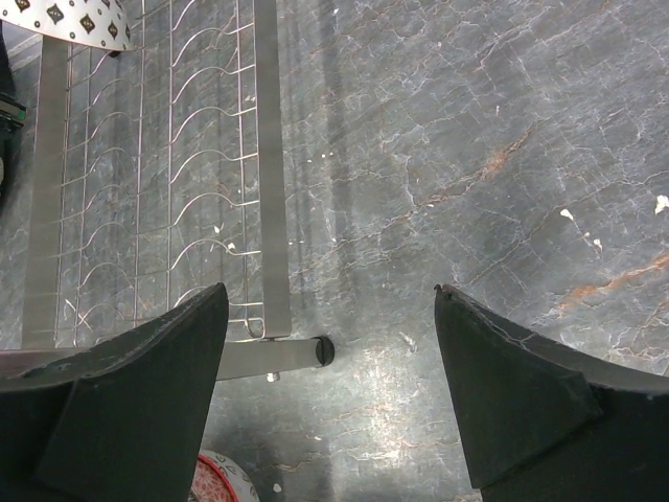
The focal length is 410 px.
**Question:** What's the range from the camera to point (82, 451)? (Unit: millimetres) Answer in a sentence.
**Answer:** Point (82, 451) sits about 64 mm away.

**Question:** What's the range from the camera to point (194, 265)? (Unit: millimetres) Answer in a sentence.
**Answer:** Point (194, 265) sits about 390 mm away.

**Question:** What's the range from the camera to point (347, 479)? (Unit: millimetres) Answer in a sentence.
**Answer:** Point (347, 479) sits about 291 mm away.

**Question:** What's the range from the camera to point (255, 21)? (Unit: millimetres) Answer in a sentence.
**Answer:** Point (255, 21) sits about 294 mm away.

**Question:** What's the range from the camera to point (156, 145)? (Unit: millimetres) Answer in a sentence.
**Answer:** Point (156, 145) sits about 441 mm away.

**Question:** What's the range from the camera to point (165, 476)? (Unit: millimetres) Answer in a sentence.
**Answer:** Point (165, 476) sits about 95 mm away.

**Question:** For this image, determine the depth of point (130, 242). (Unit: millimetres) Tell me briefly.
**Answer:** Around 439 mm.

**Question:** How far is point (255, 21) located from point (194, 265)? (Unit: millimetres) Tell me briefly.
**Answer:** 217 mm or so.

